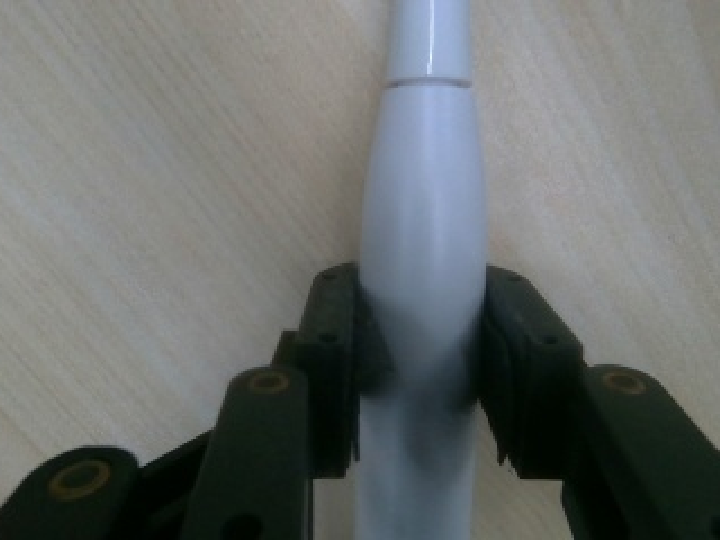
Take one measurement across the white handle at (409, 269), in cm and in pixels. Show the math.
Real size ≈ 2.1 cm
Edges: (360, 269), (484, 271)
Apparent size = √((484 - 360)² + (271 - 269)²) = 124 px
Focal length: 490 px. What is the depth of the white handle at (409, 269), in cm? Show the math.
Depth = focal length · real size / apparent size = 490 · 2.1 / 124 = 8.3 cm
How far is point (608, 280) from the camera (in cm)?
11.4
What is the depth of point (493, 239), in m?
0.11
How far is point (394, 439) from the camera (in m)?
0.08
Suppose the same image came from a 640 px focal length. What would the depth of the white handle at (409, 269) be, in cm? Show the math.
Depth = focal length · real size / apparent size = 640 · 2.1 / 124 = 10.8 cm
